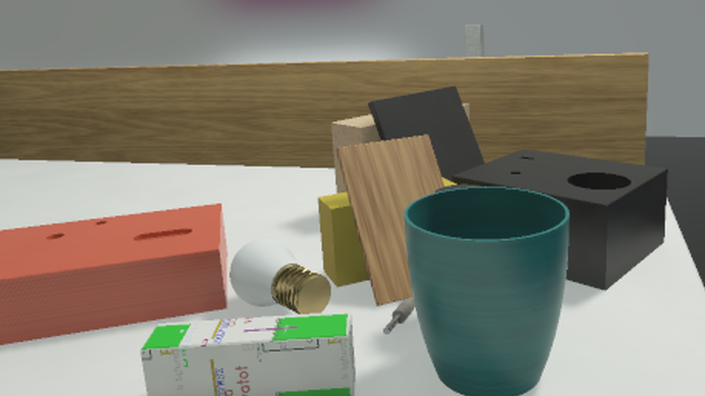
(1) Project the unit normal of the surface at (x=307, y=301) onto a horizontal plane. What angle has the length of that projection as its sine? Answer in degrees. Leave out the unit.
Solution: 90
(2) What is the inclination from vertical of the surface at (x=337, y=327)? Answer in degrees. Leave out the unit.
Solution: 89
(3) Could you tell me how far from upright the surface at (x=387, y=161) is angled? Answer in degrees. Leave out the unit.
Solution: 34
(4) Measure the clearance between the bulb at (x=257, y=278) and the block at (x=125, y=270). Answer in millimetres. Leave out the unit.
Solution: 4
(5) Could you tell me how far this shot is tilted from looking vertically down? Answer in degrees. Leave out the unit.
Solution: 73
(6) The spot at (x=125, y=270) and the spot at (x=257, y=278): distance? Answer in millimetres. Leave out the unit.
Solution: 80
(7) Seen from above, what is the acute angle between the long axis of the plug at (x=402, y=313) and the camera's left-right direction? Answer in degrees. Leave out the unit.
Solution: 62
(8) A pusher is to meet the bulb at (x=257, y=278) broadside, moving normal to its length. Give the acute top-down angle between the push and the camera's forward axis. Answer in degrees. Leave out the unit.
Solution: 49
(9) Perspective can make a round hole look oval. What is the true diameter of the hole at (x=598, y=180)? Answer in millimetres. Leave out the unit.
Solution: 42
